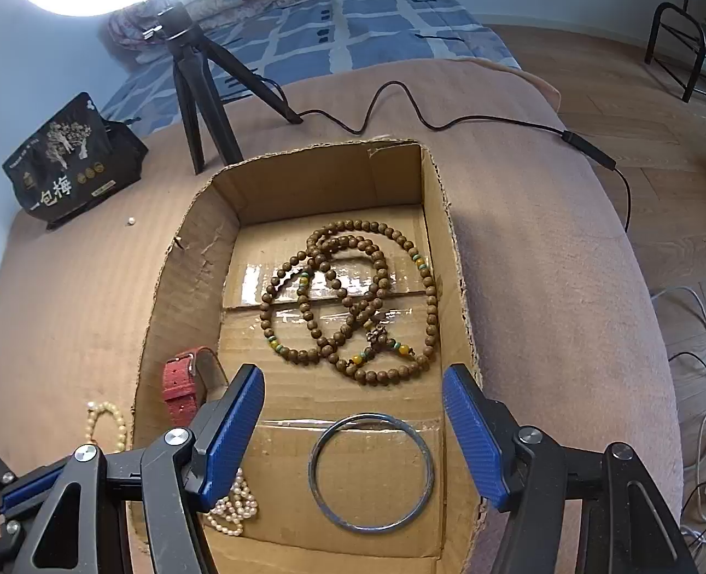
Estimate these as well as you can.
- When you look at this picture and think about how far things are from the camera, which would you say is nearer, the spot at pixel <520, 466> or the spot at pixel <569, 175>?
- The spot at pixel <520, 466>
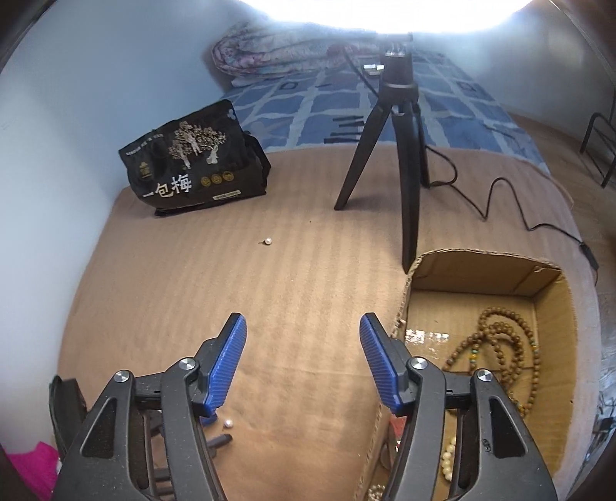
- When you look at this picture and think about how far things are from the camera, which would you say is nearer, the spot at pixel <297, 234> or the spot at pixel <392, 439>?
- The spot at pixel <392, 439>
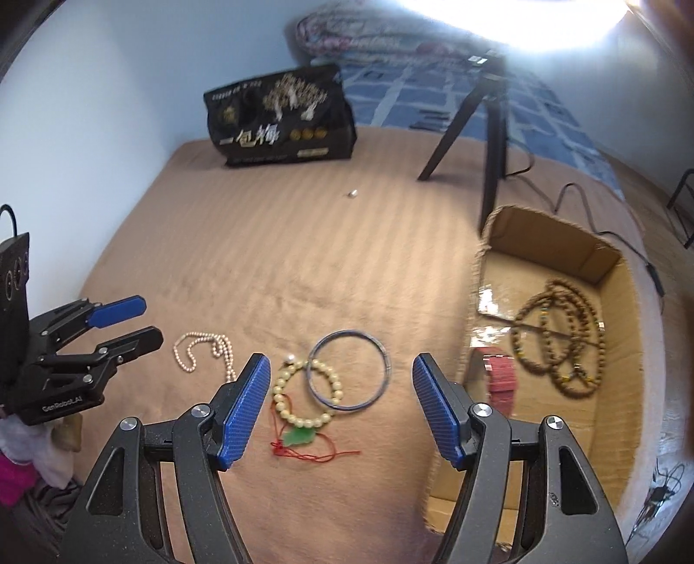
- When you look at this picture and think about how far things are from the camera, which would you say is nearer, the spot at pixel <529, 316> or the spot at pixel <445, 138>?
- The spot at pixel <529, 316>
